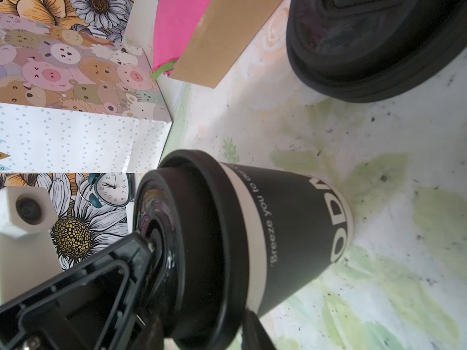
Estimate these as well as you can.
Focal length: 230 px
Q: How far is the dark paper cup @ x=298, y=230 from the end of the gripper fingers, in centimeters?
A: 5.5 centimeters.
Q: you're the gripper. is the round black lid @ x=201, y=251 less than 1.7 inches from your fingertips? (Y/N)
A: Y.
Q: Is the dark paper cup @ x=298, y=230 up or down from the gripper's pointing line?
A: Up.
